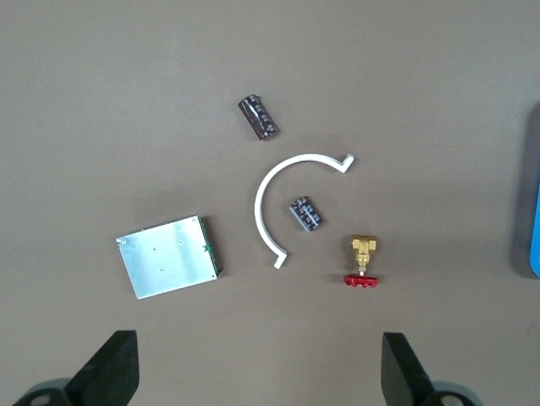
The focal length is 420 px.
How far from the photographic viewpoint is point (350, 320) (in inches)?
25.41

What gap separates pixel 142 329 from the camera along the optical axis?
0.679m

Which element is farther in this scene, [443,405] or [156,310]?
[156,310]

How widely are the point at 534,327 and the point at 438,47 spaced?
1.463 ft

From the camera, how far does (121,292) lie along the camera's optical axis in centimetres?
67.3

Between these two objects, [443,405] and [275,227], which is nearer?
[443,405]

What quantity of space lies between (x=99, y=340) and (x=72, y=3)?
1.713 feet

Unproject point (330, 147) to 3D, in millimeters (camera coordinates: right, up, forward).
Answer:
(90, 82, 608)

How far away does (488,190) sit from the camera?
59.6 cm

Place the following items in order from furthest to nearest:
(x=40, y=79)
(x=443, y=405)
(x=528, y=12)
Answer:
(x=40, y=79) > (x=528, y=12) > (x=443, y=405)

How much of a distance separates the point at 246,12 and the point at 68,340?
590 millimetres

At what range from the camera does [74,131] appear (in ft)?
2.098

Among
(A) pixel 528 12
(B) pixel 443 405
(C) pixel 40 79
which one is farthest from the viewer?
(C) pixel 40 79

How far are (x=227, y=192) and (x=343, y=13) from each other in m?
0.308

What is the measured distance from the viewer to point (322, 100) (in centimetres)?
59.9

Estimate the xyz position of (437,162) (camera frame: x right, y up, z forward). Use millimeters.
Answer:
(246, 60, 596)

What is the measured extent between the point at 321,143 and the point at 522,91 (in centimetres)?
29.4

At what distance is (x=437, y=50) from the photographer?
1.880 ft

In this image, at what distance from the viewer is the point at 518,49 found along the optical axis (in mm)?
563

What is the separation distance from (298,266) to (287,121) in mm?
220

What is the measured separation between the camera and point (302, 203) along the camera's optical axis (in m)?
0.604

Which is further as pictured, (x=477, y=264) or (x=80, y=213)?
(x=80, y=213)

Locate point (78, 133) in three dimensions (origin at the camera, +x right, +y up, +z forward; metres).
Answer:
(-0.292, 0.106, 0.639)
